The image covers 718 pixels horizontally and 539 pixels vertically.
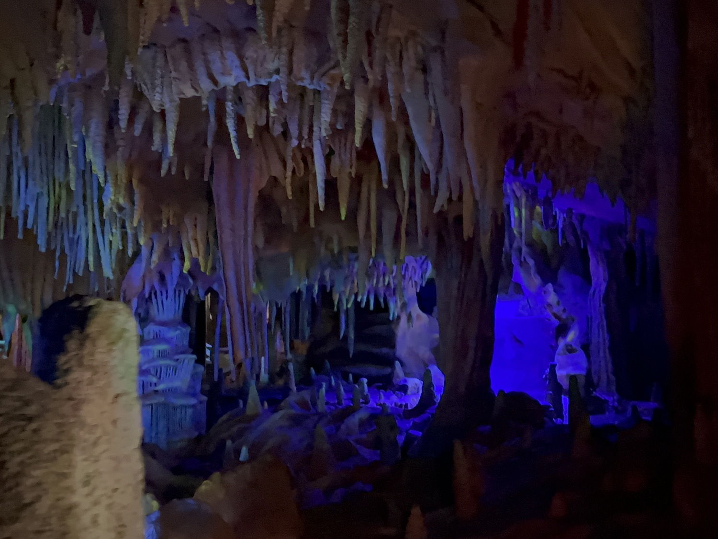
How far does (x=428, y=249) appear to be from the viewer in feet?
33.4

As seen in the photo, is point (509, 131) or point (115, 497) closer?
point (115, 497)

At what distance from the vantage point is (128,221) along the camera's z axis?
7537 mm

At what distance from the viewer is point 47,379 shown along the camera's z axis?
204 centimetres

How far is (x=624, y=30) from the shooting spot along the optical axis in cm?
488

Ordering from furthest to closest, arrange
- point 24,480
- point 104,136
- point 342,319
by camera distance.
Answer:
1. point 342,319
2. point 104,136
3. point 24,480

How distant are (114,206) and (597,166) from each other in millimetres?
6147

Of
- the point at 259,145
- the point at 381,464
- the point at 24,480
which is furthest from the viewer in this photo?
the point at 381,464

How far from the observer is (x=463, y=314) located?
366 inches

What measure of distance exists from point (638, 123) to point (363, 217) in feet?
11.4

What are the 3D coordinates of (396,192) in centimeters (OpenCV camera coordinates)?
(49, -101, 770)

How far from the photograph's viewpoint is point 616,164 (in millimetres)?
7341

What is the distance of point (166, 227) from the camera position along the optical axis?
8.44 metres

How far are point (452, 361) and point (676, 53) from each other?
219 inches

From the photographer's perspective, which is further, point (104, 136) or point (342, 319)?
point (342, 319)

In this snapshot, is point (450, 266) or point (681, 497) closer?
point (681, 497)

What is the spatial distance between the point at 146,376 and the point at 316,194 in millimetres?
5742

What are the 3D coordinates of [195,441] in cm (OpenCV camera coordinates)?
(-333, 350, 1166)

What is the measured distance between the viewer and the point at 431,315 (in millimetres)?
18535

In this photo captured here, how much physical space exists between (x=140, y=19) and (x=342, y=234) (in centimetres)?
639

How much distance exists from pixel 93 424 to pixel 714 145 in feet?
15.7

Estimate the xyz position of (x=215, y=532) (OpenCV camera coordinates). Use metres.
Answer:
(-1.01, 1.84, 4.04)

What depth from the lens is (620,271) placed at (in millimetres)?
13740
